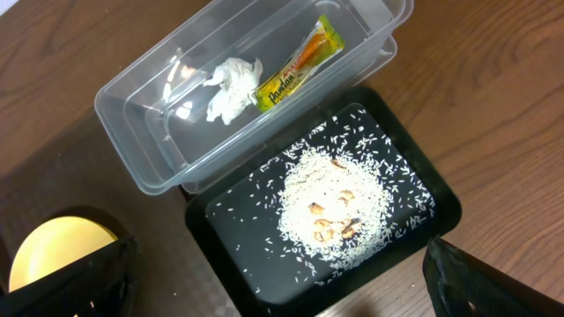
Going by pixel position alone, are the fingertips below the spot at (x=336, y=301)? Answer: Nope.
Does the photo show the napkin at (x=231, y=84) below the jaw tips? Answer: Nope.
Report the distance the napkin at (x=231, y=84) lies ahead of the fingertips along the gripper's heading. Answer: 0.289 metres.
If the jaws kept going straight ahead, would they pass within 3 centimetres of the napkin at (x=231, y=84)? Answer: Nope.
